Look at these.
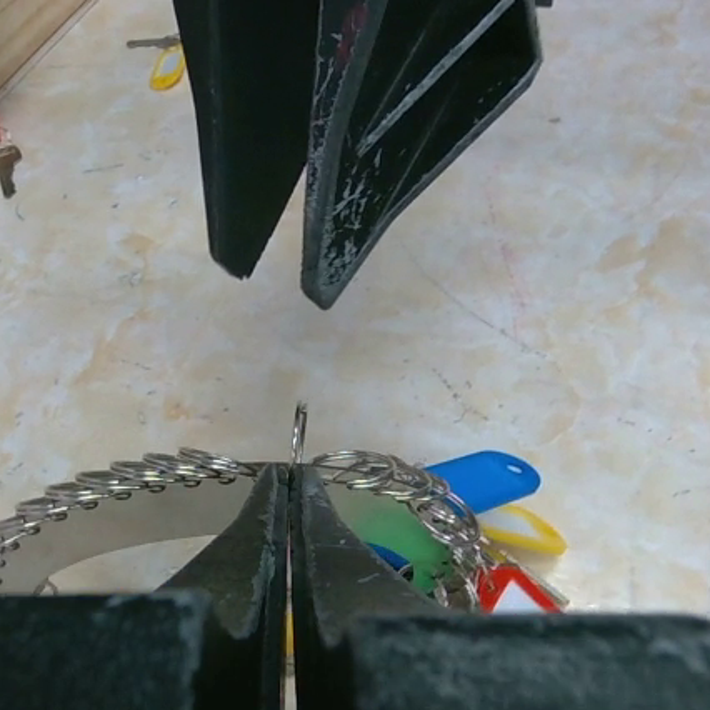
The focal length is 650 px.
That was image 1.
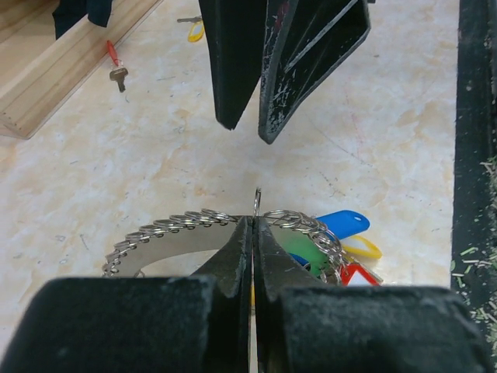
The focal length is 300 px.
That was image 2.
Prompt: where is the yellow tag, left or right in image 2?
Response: right

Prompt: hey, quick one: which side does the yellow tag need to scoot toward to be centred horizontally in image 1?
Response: left

